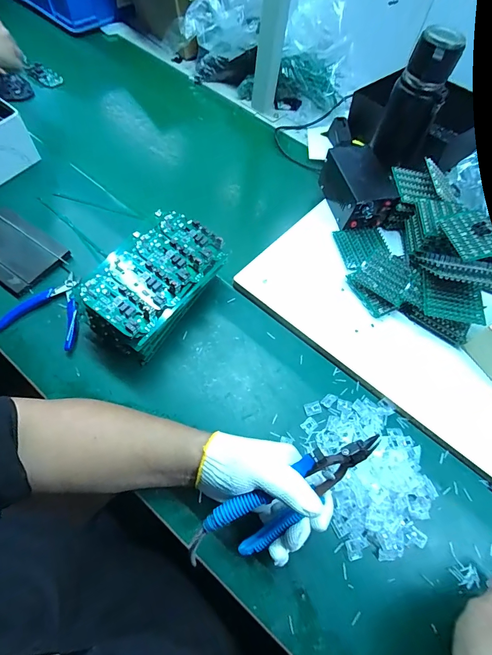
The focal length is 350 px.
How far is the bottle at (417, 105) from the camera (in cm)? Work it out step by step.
Edge pixels: (454, 31), (383, 166)
Physical span ≈ 25.6 cm
Span in pixels = √((454 − 383)² + (166 − 31)²) = 153 px
Depth = focal length × physical span ÷ span in pixels = 350 × 25.6 ÷ 153 = 58.6 cm
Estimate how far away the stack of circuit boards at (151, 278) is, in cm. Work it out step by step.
Edge pixels: (197, 220), (103, 339)
Physical span ≈ 21.4 cm
Span in pixels = √((197 − 103)² + (339 − 220)²) = 152 px
Depth = focal length × physical span ÷ span in pixels = 350 × 21.4 ÷ 152 = 49.3 cm
